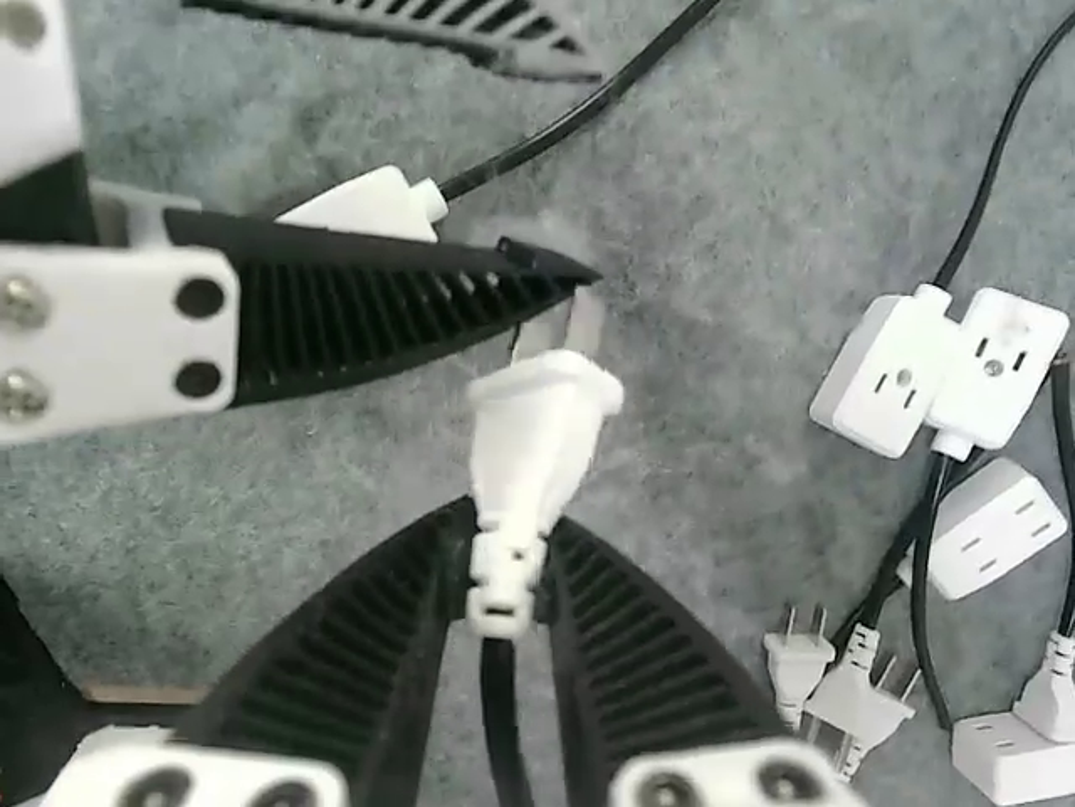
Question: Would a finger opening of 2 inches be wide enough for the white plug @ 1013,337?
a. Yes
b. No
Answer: a

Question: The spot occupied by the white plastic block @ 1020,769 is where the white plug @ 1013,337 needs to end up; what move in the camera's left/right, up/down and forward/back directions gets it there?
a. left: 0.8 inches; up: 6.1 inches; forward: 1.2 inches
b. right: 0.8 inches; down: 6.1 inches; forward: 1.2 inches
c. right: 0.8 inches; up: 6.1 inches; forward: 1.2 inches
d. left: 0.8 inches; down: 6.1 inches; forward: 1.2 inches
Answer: b

